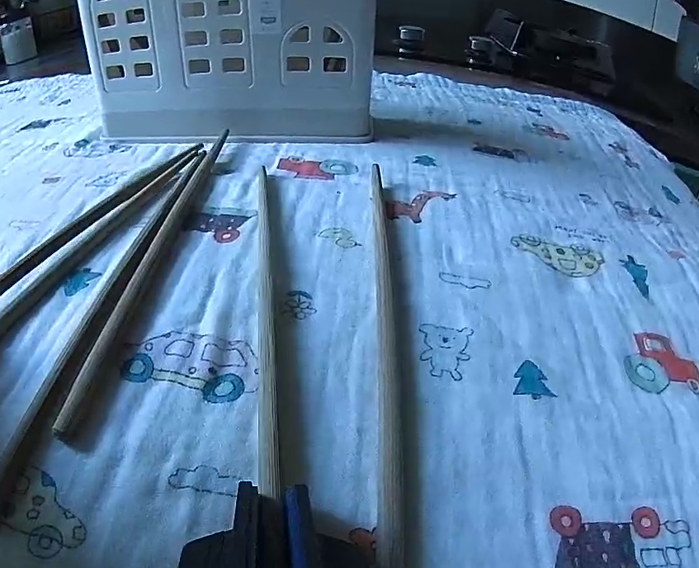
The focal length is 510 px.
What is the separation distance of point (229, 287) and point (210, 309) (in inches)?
0.55

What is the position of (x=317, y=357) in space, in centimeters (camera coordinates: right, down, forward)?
(-1.1, 2.4, 16.7)

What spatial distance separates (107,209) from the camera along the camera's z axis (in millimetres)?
235

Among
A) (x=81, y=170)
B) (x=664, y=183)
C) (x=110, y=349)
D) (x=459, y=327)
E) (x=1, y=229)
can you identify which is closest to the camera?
(x=110, y=349)

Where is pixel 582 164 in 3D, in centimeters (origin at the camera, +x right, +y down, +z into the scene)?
(17.9, -9.6, 35.5)

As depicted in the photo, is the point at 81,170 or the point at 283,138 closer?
the point at 81,170

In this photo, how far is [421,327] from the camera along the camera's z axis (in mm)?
184

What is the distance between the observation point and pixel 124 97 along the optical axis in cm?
30.7

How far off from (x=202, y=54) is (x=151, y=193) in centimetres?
10.7

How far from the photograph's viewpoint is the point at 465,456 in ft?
0.46

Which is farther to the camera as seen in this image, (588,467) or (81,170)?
(81,170)

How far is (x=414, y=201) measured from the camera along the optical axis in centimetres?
26.1

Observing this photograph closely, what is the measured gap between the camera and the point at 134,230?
0.22 m

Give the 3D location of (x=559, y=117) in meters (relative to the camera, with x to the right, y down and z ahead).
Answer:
(0.209, -0.167, 0.452)

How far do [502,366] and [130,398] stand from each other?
12.6 cm

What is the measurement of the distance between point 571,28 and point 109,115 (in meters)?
1.06

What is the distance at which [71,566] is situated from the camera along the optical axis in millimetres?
100

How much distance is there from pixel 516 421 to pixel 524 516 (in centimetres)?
3.4

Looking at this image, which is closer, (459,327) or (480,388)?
(480,388)

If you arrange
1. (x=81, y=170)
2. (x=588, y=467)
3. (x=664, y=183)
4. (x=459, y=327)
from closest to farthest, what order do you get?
(x=588, y=467)
(x=459, y=327)
(x=81, y=170)
(x=664, y=183)

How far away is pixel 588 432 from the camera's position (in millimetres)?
152

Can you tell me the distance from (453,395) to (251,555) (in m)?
0.09

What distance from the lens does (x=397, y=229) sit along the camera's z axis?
237mm
